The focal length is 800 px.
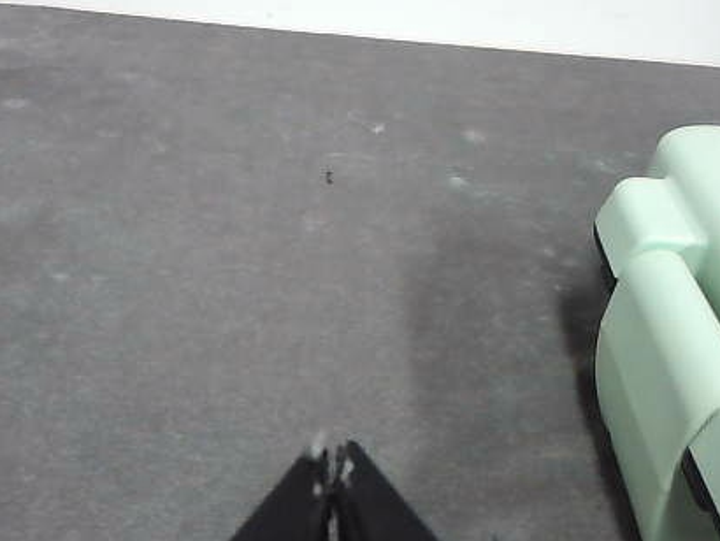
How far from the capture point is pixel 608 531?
0.264 metres

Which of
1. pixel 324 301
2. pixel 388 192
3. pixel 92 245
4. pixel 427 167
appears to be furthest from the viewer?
pixel 427 167

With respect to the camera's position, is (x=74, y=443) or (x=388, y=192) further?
(x=388, y=192)

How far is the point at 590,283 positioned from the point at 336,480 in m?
0.306

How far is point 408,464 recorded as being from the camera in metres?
0.281

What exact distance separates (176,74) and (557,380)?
385 mm

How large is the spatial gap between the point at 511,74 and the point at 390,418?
0.418 meters

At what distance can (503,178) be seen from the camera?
1.578ft

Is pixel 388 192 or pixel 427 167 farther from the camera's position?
pixel 427 167

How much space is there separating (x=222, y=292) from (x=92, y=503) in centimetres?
12.5

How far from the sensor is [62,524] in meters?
0.247

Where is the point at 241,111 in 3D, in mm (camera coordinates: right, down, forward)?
(-80, -107, 536)

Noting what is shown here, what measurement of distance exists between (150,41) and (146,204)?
27.8 cm

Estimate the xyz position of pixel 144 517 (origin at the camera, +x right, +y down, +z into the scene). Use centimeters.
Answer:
(-6.9, 7.9, 25.2)

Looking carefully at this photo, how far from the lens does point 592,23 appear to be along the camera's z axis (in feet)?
2.264

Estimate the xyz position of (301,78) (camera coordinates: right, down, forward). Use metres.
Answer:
(-0.044, -0.145, 0.599)

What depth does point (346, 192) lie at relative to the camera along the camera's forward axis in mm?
451

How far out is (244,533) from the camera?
3.61 inches

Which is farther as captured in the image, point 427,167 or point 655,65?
point 655,65

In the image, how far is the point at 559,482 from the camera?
0.920 feet

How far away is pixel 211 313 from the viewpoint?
34.4 cm

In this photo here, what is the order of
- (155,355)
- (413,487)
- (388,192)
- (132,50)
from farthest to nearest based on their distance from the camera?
(132,50)
(388,192)
(155,355)
(413,487)

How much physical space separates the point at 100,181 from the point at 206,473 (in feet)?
0.734
